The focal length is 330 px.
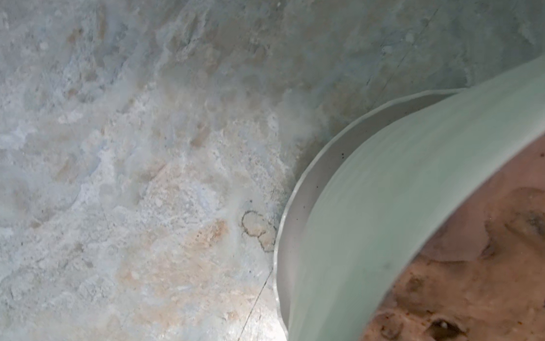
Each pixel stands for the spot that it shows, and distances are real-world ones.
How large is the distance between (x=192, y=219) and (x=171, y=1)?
0.131 m

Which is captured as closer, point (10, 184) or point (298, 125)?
point (298, 125)

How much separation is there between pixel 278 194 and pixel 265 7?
11.2cm

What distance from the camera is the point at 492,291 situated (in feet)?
0.329

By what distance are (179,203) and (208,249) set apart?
0.037 metres

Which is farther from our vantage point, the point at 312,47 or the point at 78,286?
the point at 78,286

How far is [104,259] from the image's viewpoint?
241 mm

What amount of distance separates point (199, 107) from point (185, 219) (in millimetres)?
72

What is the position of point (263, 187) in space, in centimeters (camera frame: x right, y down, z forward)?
(-0.6, 1.2, 22.8)

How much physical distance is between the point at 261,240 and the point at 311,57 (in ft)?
0.390

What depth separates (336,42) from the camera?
21.9 cm

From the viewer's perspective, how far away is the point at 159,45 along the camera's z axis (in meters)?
0.230

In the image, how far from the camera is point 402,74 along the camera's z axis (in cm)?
21.6

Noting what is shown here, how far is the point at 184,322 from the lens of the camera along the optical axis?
0.238 metres

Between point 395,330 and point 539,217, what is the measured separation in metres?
0.058

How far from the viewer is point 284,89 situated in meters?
0.224

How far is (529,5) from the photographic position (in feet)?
0.679

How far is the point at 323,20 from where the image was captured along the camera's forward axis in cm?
22.0

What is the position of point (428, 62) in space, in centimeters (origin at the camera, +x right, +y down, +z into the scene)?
(10.0, -6.3, 21.4)

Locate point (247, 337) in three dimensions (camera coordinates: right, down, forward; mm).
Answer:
(-19, 117, 234)
